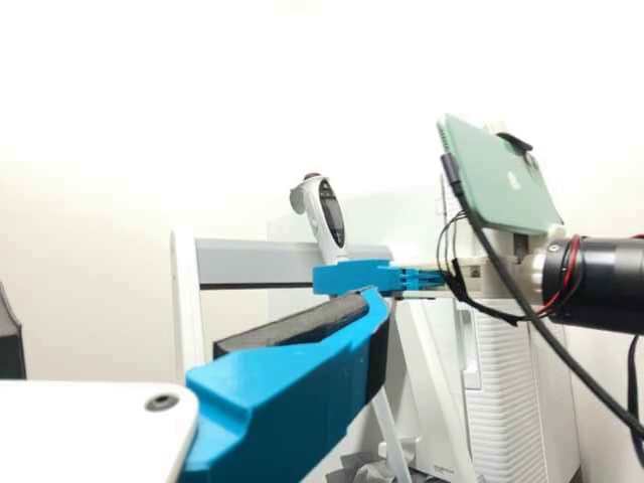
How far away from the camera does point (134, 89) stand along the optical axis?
1.058m

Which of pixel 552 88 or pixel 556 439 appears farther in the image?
pixel 552 88

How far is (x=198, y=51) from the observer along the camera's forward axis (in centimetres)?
114.6

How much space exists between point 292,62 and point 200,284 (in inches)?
40.37

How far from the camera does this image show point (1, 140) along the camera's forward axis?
0.914 metres

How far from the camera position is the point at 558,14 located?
2.565 ft

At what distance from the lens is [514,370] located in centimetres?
54.0

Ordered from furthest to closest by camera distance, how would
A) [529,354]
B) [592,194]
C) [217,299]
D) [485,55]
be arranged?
1. [217,299]
2. [485,55]
3. [592,194]
4. [529,354]

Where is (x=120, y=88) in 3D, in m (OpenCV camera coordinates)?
(-0.474, -0.363, 1.044)

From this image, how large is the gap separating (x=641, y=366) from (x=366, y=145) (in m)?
0.702

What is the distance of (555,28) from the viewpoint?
2.570 feet

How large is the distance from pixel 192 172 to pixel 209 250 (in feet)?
2.292

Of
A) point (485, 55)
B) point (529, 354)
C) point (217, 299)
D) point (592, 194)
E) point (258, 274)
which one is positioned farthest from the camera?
point (217, 299)

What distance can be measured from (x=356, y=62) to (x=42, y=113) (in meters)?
0.739

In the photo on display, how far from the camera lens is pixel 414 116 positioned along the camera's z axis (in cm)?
98.8

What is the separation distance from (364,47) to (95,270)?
834mm

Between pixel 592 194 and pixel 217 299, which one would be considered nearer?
pixel 592 194

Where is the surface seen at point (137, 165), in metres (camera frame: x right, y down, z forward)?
(-0.431, -0.179, 1.033)

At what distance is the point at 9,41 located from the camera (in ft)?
3.105

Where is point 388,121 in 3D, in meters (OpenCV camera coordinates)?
(0.158, -0.286, 1.041)

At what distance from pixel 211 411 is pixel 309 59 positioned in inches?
49.24

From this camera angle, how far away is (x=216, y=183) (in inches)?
43.50

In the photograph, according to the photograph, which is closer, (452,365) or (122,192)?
(452,365)
